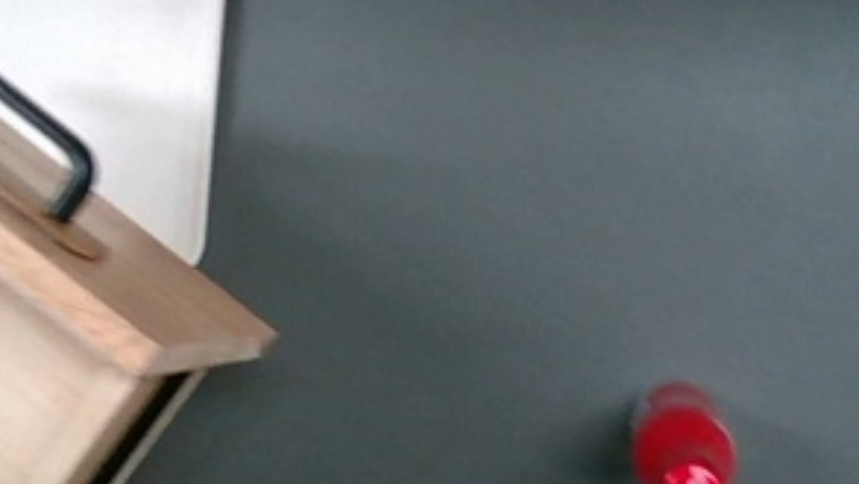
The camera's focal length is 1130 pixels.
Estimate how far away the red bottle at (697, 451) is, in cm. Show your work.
Actual span ≈ 4.9 cm
Opposite edges: (634, 451), (734, 451)
Span in the image = 734 - 634 = 100 px
Depth = focal length × actual span / span in the image = 1130 × 4.9 / 100 = 55.4 cm
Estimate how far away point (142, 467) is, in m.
0.715
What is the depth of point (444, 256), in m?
0.697
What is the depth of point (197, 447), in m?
0.712
